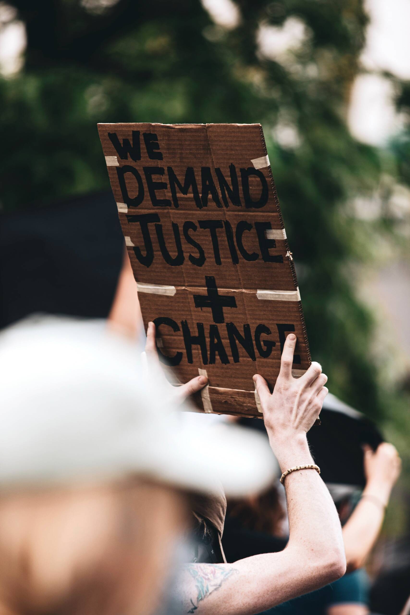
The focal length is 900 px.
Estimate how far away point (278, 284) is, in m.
1.427
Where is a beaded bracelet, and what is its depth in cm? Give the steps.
Position in the image: (299, 468)
Edges: (280, 476), (318, 465)
Apparent span = √((318 - 280)² + (476 - 465)²) = 40 px
Real span ≈ 6.0 cm
Depth = focal length × real span / apparent span = 900 × 6.0 / 40 = 135.0 cm
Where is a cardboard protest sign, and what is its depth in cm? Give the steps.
Position in the image: (209, 254)
Edges: (167, 126), (258, 414)
Apparent span = √((258 - 167)² + (414 - 126)²) = 302 px
Real span ≈ 49.4 cm
Depth = focal length × real span / apparent span = 900 × 49.4 / 302 = 147.2 cm
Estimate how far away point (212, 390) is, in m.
1.542
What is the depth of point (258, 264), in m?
1.430
